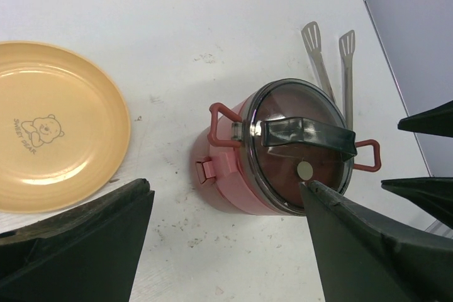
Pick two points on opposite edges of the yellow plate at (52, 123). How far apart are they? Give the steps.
True span ≈ 19.7 cm
Edges: (50, 45), (50, 209)
Span in the image = 209 − 45 = 164 px
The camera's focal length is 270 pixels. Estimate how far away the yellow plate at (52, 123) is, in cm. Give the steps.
Distance = focal length × true span / span in the image = 270 × 19.7 / 164 = 32.4 cm
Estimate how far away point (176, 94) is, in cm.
42.0
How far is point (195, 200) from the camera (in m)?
0.404
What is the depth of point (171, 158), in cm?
39.8
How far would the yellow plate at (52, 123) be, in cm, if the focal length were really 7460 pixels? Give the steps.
Distance = focal length × true span / span in the image = 7460 × 19.7 / 164 = 896.1 cm
